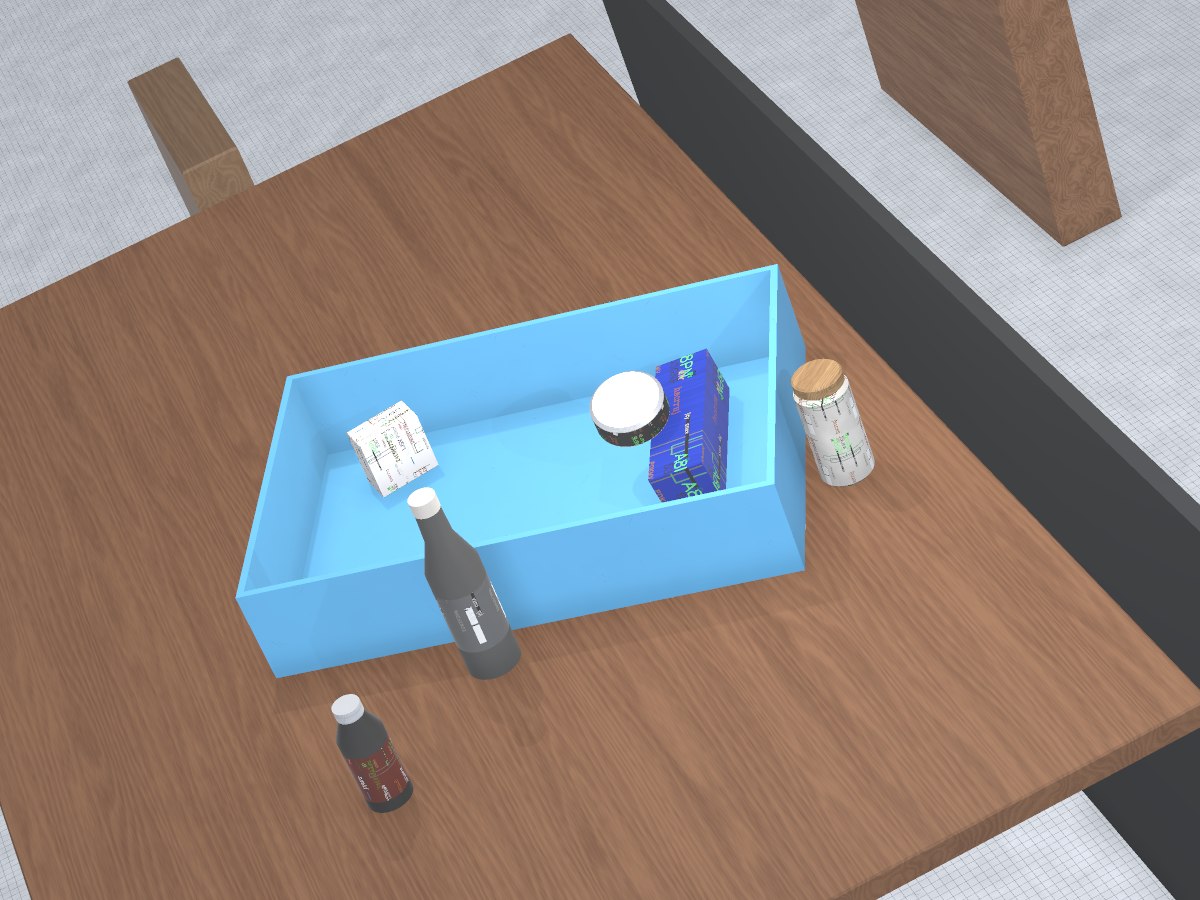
Q1. Depth of the can at (x=629, y=408) from the viewer?
A1. 3.3 m.

Q2. Quick one: depth of the jar at (x=832, y=423)?
A2. 3.2 m.

Q3. Please report the distance between the lens and the bottle at (x=371, y=756).
A3. 3.0 m.

Q4. How far back from the lens is pixel (x=696, y=24)?
A4. 5.6 m.

Q5. How far from the camera would you say pixel (x=351, y=370) is?
A5. 3.5 m.

Q6. So how far away from us is pixel (x=154, y=508) in this picture?
A6. 3.6 m.

Q7. Judging from the image, how far is the bottle at (x=371, y=756) from the can at (x=629, y=408)?
A7. 0.5 m.

Q8. What depth would a depth sensor at the camera report for pixel (x=232, y=888)?
A8. 3.0 m.

